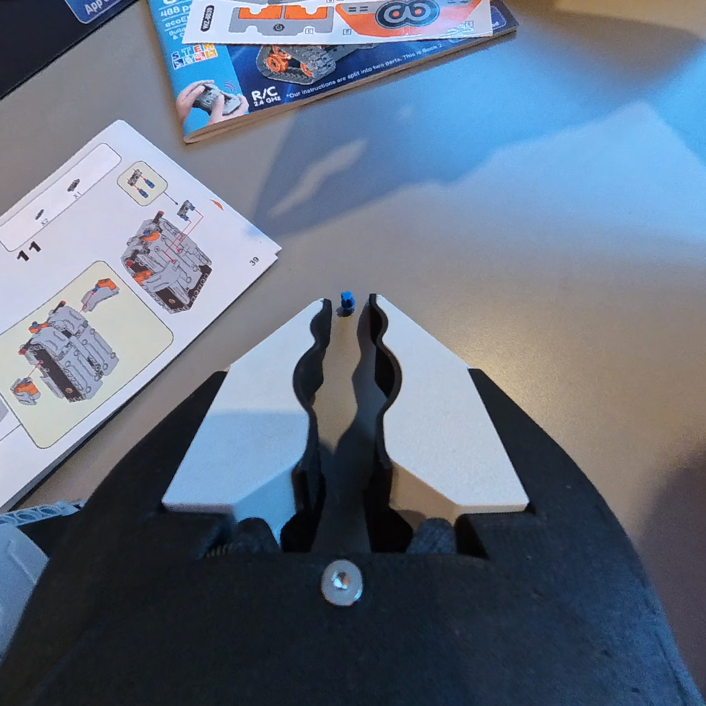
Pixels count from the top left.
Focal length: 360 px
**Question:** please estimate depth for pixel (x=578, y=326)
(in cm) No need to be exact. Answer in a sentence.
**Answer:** The estimated depth of pixel (x=578, y=326) from the camera is 14 centimeters.

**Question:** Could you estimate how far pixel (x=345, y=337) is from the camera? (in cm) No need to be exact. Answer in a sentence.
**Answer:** The distance between the lens and pixel (x=345, y=337) is 15 centimeters.

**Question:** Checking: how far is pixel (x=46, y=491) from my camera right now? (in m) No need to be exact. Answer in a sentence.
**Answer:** The range from the camera to pixel (x=46, y=491) is 0.15 meters.

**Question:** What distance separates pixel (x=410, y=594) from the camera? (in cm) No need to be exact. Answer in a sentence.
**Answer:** The z-distance from the camera to pixel (x=410, y=594) is 5 centimeters.

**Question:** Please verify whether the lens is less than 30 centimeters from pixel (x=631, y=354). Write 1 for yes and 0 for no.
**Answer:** 1

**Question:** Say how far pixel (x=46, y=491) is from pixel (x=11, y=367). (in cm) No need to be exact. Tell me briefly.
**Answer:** Straight-line distance, pixel (x=46, y=491) to pixel (x=11, y=367): 5 centimeters.

